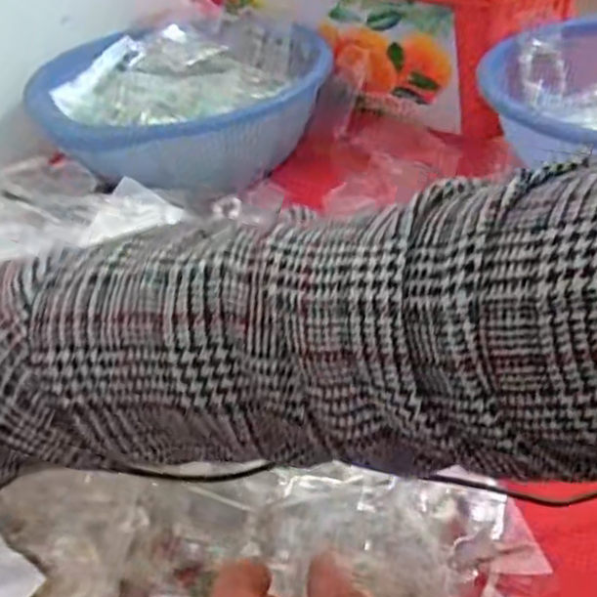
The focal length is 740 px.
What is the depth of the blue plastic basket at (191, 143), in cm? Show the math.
Edges: (23, 101), (331, 72)
Real span ≈ 28.7 cm
Span in pixels = √((331 − 23)² + (101 − 72)²) = 309 px
Distance from the camera = focal length × real span ÷ span in pixels = 740 × 28.7 ÷ 309 = 68.7 cm
